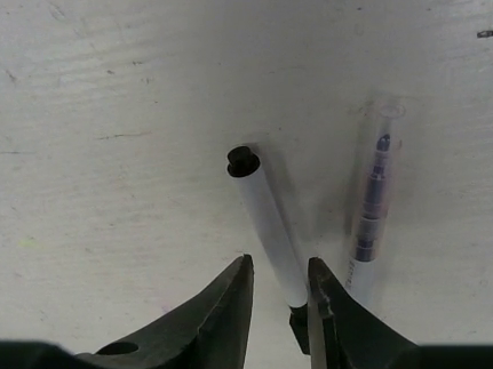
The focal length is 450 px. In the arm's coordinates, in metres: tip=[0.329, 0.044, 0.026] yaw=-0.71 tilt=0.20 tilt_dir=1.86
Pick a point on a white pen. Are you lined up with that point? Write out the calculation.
White pen: pixel (269, 230)
Spot straight below the gripper: (284, 248)
Offset right in the image ≈ -0.004 m
Offset up in the image ≈ 0.008 m
Image right, in the arm's axes = (cos(yaw), sin(yaw)) = (cos(-0.71), sin(-0.71)) = (0.758, -0.652)
Image up, in the arm's axes = (-sin(yaw), cos(yaw)) = (0.652, 0.758)
Move = offset right × image right + offset up × image up = -0.004 × (0.758, -0.652) + 0.008 × (0.652, 0.758) = (0.002, 0.009) m
Goal = tip + move = (0.329, 0.044) + (0.002, 0.009) = (0.331, 0.053) m
Distance to move = √(0.002² + 0.009²) = 0.009 m
Lined up (within 0.02 m)? 0.009 < 0.02, so yes
